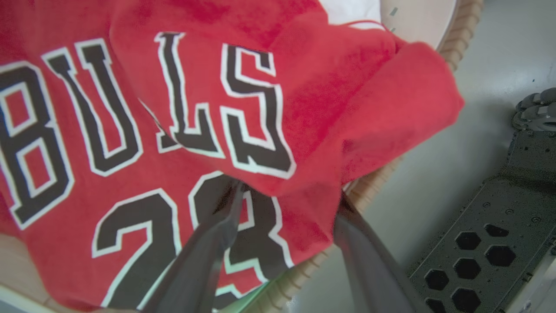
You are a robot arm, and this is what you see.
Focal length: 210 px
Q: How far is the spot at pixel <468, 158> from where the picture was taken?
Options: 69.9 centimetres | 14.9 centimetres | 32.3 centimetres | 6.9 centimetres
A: 32.3 centimetres
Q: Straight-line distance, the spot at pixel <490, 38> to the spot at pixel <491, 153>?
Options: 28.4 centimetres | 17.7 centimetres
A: 17.7 centimetres
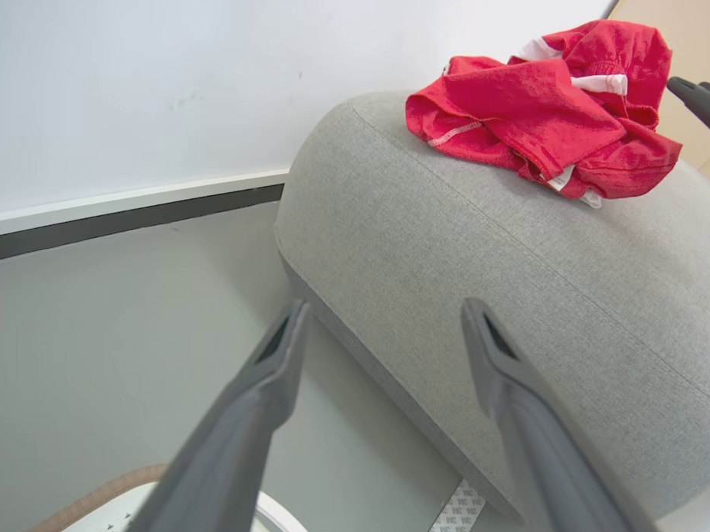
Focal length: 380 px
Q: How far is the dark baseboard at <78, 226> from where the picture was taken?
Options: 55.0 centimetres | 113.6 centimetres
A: 55.0 centimetres
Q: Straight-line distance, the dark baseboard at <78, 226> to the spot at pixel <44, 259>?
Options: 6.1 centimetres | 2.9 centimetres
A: 6.1 centimetres
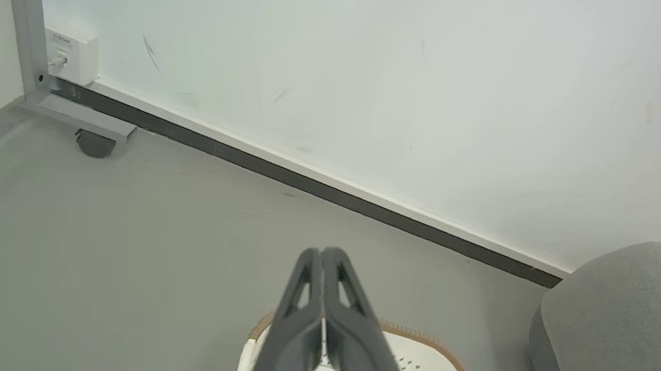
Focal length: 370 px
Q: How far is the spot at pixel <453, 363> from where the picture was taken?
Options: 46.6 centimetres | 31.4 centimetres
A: 46.6 centimetres
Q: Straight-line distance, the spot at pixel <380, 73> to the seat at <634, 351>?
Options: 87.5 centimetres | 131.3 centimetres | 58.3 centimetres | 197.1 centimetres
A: 58.3 centimetres
